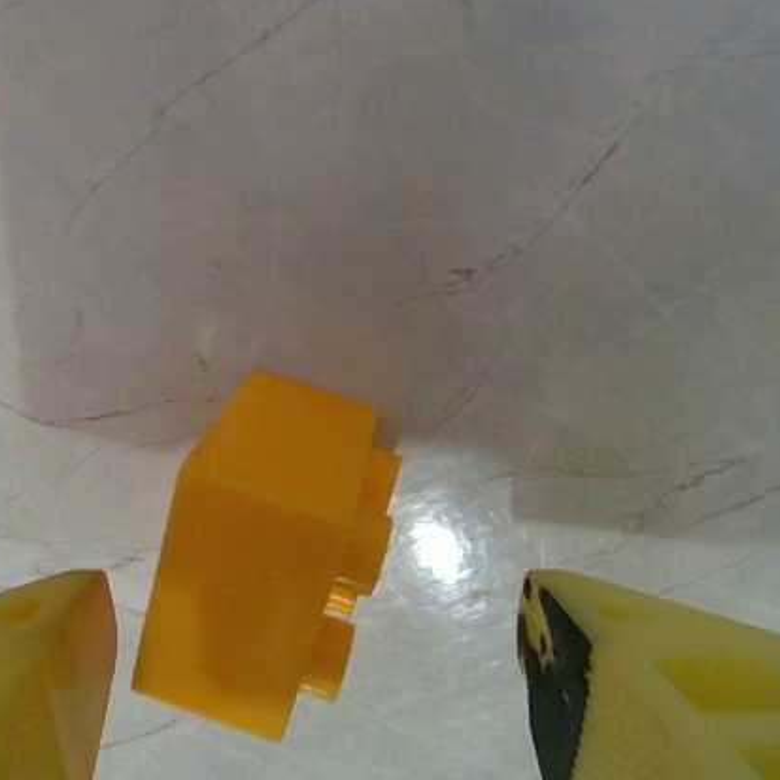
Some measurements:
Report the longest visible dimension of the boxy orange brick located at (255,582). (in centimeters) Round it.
around 4 cm
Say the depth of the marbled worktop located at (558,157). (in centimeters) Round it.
around 9 cm
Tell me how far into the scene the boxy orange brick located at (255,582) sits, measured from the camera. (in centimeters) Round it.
around 8 cm
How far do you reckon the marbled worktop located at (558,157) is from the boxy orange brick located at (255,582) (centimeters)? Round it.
around 6 cm
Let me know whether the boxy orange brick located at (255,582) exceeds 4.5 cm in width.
no
